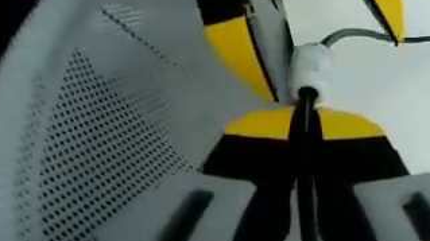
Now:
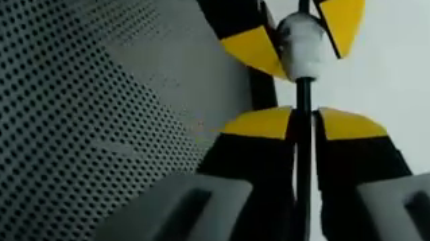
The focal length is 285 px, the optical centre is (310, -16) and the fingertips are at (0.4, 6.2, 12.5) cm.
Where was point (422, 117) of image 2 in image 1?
out of view
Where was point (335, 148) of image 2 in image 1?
[332, 147]
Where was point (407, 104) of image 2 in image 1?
out of view
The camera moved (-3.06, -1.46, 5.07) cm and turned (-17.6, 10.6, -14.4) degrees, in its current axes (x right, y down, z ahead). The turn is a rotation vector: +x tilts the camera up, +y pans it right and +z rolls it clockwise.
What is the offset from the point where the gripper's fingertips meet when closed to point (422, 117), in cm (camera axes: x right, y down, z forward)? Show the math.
Match in image 1: out of view, so can't triangulate
Depth ≈ 22.1 cm
Right of the camera ≈ 10.0 cm
Down from the camera ≈ 11.9 cm
Offset = (right, down, depth) − fingertips = (10.0, 11.9, 22.1) − (0.4, 6.2, 12.5) = (9.6, 5.7, 9.6) cm
Would closing now pinch that exact spot? no
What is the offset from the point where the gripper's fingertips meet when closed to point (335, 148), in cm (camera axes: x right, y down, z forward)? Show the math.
Match in image 1: (332, 147)
Lens distortion: too large to triangulate
Depth ≈ 7.3 cm
Right of the camera ≈ 0.7 cm
Down from the camera ≈ 4.8 cm
Offset = (right, down, depth) − fingertips = (0.7, 4.8, 7.3) − (0.4, 6.2, 12.5) = (0.3, -1.4, -5.2) cm
Would closing now pinch that exact spot? no
